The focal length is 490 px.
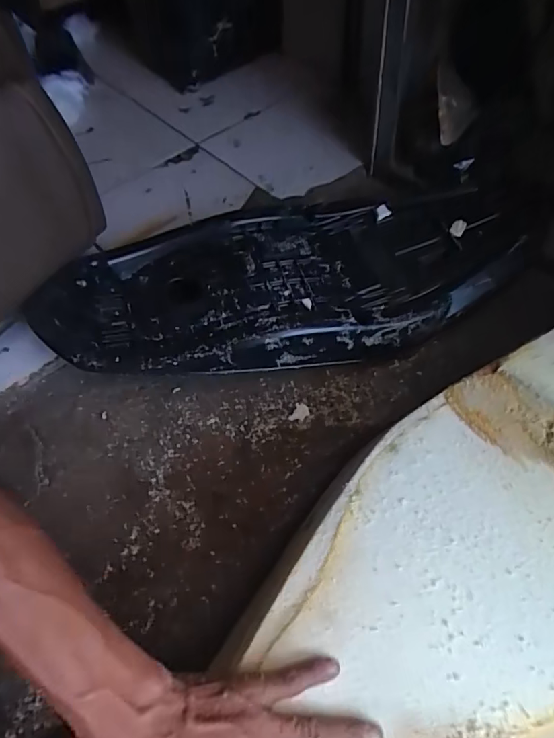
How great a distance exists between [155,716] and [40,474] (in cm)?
39.7

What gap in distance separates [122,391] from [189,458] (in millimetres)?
145

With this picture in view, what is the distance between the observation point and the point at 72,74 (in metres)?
0.986

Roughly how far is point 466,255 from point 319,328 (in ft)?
0.851

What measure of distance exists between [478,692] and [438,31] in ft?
2.778

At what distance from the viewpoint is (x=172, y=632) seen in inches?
20.15

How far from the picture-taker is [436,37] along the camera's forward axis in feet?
2.480

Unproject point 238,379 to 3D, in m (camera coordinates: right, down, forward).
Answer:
(-0.053, 0.014, 0.679)

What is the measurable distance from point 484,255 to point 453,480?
36.8 cm

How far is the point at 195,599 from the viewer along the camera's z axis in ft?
1.731

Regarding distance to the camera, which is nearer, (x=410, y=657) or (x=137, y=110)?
(x=410, y=657)

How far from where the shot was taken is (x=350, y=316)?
64.1 cm

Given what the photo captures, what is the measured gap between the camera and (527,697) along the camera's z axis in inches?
14.99

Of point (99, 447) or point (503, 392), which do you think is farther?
point (99, 447)

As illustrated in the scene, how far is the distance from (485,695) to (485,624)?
5.1 cm

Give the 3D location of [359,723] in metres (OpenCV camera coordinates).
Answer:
(0.060, 0.257, 0.357)

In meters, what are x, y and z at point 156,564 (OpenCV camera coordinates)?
(-0.135, 0.219, 0.551)

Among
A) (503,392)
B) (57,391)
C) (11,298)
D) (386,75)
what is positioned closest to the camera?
(503,392)

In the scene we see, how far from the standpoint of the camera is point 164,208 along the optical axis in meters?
0.916

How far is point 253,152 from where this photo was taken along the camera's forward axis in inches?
39.52

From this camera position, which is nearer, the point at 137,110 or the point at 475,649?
the point at 475,649

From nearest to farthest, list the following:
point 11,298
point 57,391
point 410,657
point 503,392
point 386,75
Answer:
point 410,657, point 503,392, point 11,298, point 57,391, point 386,75

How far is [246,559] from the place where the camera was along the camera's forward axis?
542 mm
